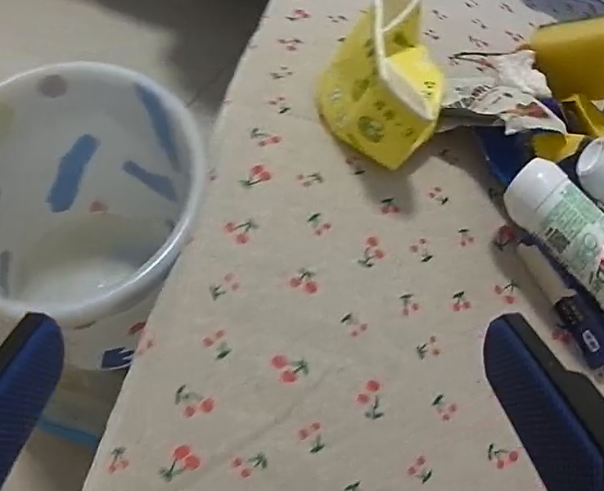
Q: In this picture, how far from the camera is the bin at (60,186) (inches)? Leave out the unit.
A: 16
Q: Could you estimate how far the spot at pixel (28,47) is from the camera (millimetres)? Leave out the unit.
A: 713
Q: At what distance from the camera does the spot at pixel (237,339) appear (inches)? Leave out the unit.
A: 9
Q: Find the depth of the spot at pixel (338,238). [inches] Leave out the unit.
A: 11
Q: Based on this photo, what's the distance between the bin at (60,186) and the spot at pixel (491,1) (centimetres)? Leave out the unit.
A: 43
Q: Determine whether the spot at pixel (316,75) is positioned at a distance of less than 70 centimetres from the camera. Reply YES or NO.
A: YES
